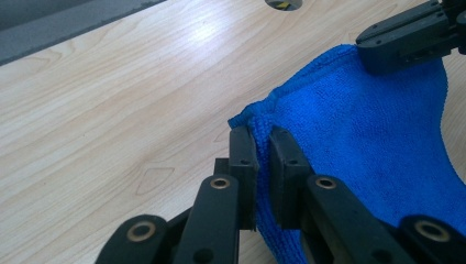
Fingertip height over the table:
2.7 inches.
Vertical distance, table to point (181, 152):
0.0 inches.
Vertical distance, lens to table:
6.7 inches.
